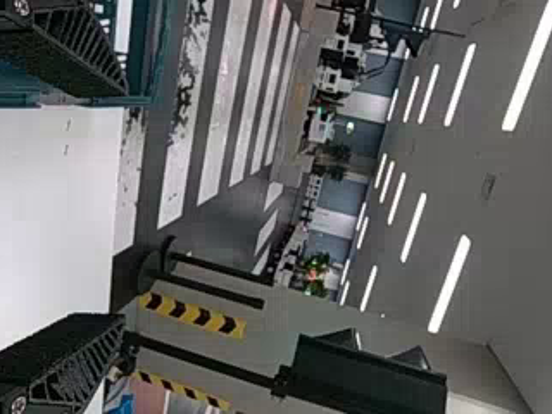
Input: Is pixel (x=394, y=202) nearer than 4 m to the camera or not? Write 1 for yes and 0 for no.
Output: 0
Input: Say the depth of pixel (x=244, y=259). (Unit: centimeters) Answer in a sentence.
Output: The distance between the lens and pixel (x=244, y=259) is 634.3 cm.
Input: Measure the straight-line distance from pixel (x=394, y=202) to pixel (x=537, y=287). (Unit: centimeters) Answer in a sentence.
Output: Measured point to point, pixel (x=394, y=202) and pixel (x=537, y=287) are 612.4 cm apart.
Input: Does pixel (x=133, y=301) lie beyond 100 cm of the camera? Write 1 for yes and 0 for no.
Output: 1
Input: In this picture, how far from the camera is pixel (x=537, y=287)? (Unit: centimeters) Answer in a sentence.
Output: Pixel (x=537, y=287) appears at a camera distance of 265.5 cm.
